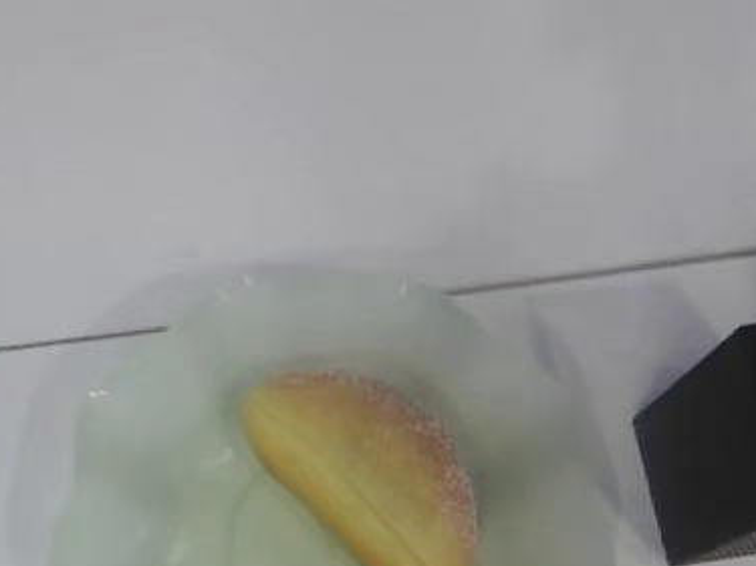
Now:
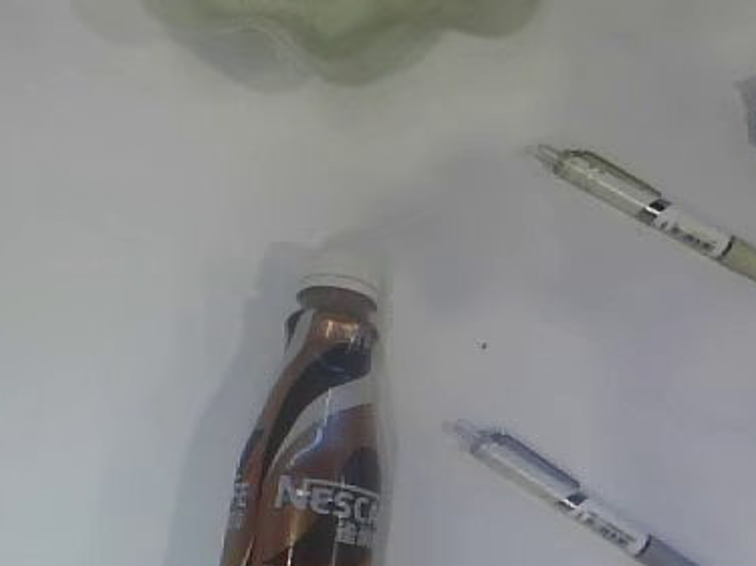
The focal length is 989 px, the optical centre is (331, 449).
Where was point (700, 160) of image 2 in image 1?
out of view
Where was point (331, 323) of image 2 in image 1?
out of view
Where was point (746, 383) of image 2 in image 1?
out of view
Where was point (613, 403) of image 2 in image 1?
out of view
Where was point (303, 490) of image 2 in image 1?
out of view
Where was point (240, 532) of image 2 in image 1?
out of view
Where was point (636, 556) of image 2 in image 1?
out of view
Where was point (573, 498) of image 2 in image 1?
out of view
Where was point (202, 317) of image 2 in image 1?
out of view
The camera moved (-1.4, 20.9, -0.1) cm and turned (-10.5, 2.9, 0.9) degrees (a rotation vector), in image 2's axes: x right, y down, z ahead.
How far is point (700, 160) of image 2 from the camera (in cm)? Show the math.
Same point in image 1: out of view, so can't triangulate
Depth ≈ 45.4 cm
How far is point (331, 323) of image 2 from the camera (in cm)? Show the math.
Same point in image 1: out of view, so can't triangulate
Depth ≈ 38.1 cm
